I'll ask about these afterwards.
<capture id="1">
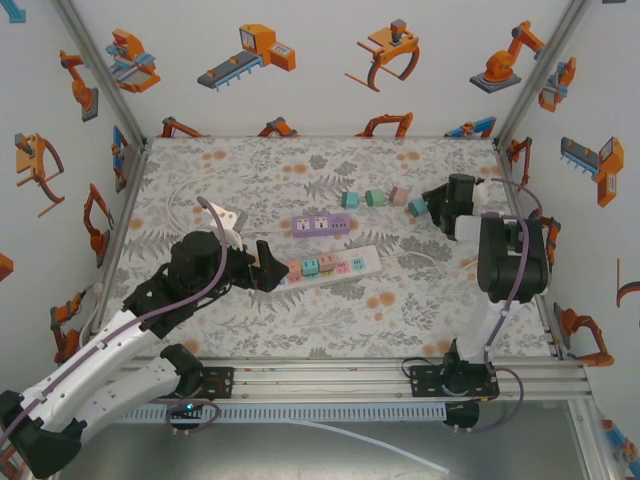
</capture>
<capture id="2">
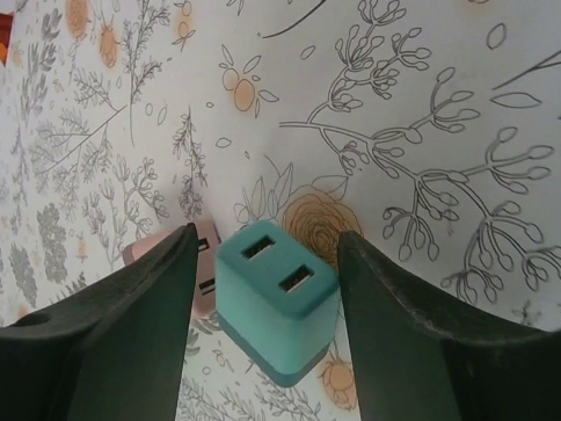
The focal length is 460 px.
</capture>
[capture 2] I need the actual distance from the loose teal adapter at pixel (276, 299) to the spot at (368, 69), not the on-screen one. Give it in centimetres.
7.7 cm.
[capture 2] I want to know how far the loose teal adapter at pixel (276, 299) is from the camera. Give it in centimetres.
13.8 cm.
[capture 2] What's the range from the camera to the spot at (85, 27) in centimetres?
25.2 cm.
